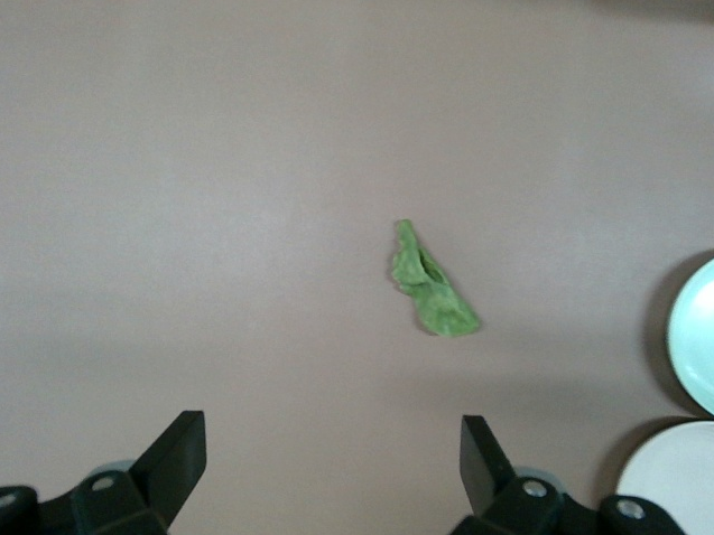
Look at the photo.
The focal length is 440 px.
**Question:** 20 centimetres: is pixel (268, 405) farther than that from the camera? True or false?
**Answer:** True.

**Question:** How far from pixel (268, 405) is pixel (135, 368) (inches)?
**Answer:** 6 inches.

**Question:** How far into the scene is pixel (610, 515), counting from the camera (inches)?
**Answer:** 4 inches.

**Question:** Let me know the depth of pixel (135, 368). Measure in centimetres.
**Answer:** 51 centimetres.

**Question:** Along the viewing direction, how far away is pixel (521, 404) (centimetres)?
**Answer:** 49 centimetres.

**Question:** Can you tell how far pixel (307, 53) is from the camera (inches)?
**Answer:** 20 inches.

